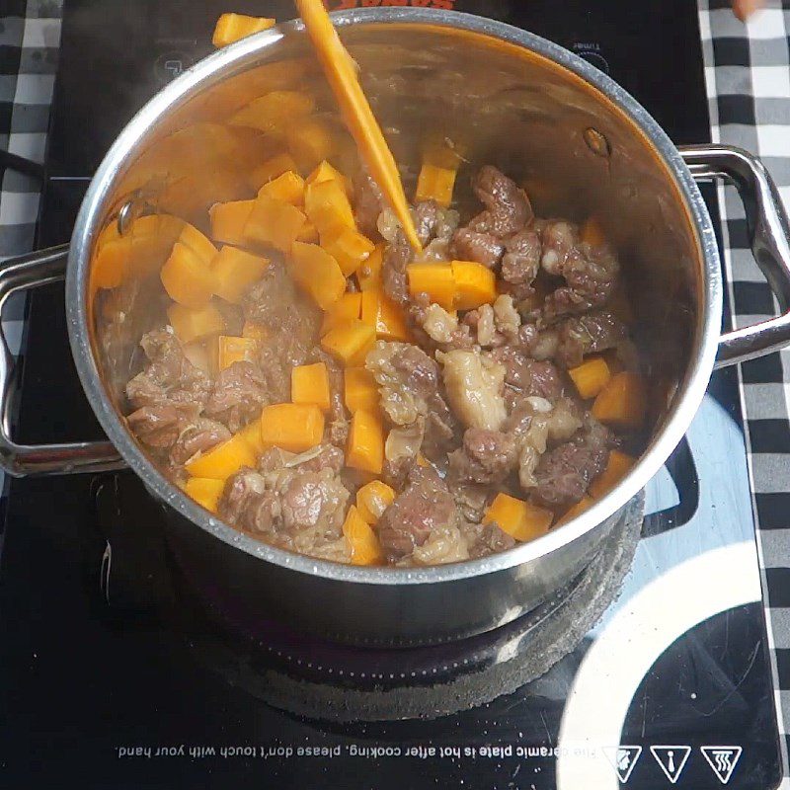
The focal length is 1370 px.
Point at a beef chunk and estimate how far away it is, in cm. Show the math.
Position in the image: (576, 271)
Opposite edges: (560, 221), (588, 309)
Size in the image = √((588 - 560)² + (309 - 221)²) = 92 px
Real size ≈ 4.0 cm
Depth = focal length · real size / size in the image = 1370 · 4.0 / 92 = 59.6 cm
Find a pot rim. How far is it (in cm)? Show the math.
Position in the image: (391, 575)
Opposite edges: (70, 269), (717, 333)
Size in the image = √((717 - 70)² + (333 - 269)²) = 650 px
Real size ≈ 23.6 cm
Depth = focal length · real size / size in the image = 1370 · 23.6 / 650 = 49.7 cm
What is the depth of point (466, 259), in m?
0.610
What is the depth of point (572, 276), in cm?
59.2
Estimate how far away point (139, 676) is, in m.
0.544
